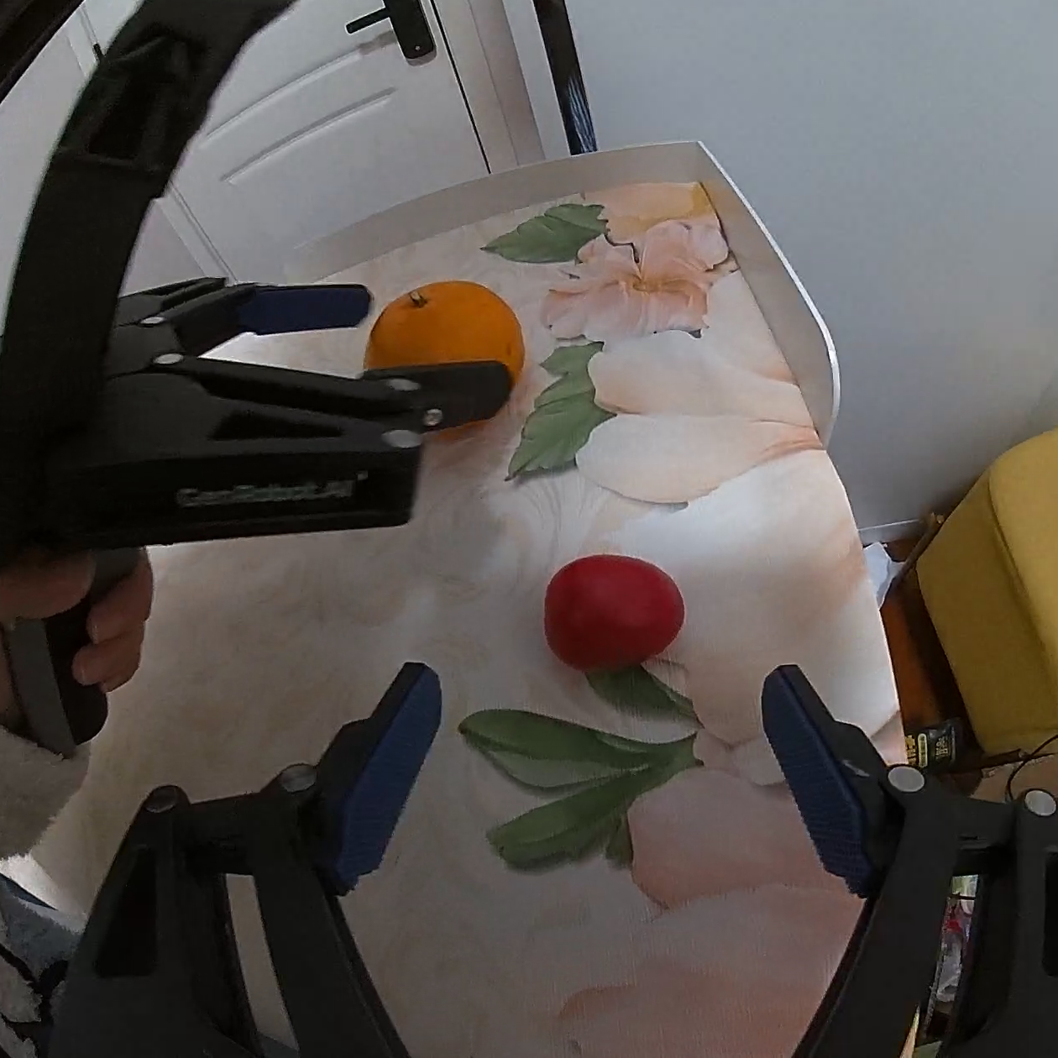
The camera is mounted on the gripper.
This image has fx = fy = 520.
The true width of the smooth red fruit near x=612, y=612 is 3.4 centimetres.
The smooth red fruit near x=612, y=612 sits 12.0 centimetres from the camera.
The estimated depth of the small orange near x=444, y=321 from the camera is 15.4 centimetres.
